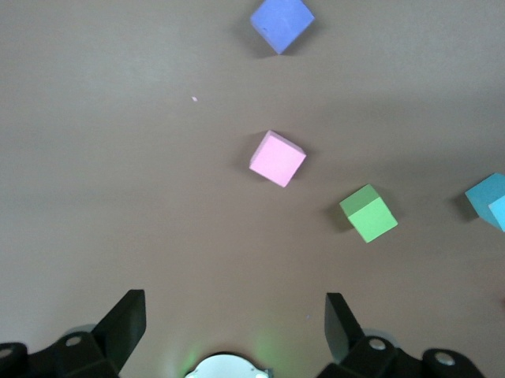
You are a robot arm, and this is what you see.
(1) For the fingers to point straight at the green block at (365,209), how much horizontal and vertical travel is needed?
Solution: right by 0.187 m, up by 0.007 m
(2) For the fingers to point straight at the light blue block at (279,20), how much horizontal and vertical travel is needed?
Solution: right by 0.042 m, up by 0.266 m
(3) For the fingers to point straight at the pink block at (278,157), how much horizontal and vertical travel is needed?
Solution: right by 0.044 m, up by 0.088 m
